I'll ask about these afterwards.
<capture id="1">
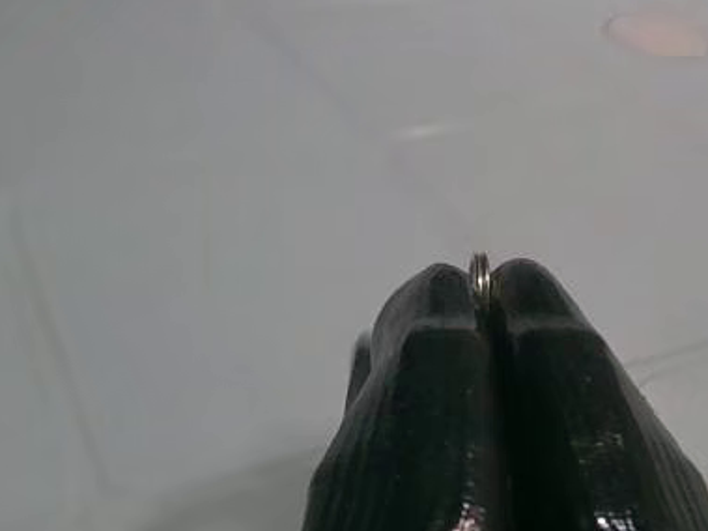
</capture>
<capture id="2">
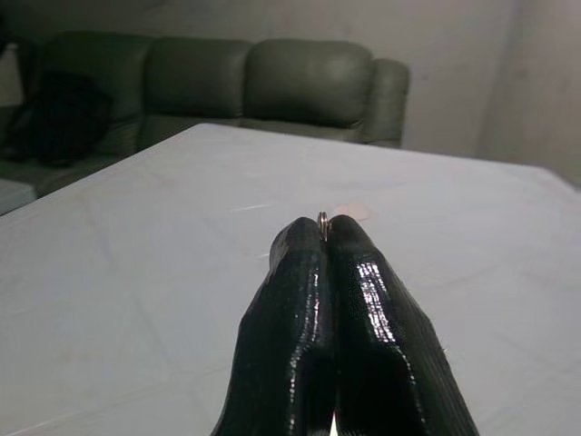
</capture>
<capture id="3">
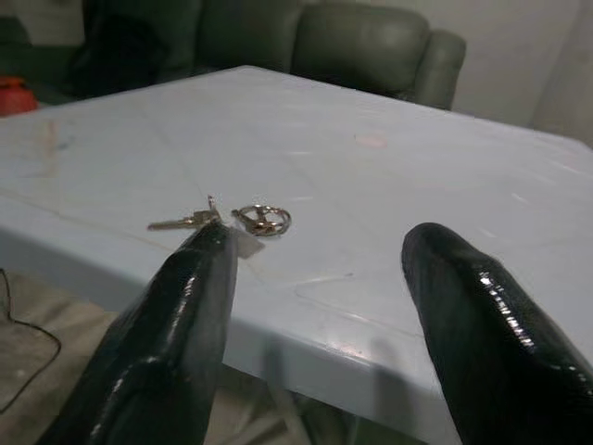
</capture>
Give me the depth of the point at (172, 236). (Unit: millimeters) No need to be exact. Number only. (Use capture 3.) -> 245
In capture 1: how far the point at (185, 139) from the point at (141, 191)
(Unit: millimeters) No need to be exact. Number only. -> 30
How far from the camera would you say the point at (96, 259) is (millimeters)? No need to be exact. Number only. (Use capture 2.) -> 330
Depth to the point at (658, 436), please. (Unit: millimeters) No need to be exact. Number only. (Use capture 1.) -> 65
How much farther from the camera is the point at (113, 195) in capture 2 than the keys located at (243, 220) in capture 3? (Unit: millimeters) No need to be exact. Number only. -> 190
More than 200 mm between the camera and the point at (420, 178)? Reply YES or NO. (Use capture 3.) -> YES
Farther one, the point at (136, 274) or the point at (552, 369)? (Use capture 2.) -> point at (136, 274)
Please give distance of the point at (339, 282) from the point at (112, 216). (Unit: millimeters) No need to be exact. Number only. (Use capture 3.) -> 162
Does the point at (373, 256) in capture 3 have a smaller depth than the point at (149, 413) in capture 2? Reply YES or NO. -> NO
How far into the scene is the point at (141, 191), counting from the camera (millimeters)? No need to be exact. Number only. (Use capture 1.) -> 214
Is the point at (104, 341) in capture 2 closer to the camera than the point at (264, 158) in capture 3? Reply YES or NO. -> YES
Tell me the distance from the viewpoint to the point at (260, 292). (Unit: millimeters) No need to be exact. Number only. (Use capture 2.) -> 74
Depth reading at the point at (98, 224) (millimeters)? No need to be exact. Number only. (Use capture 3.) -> 247
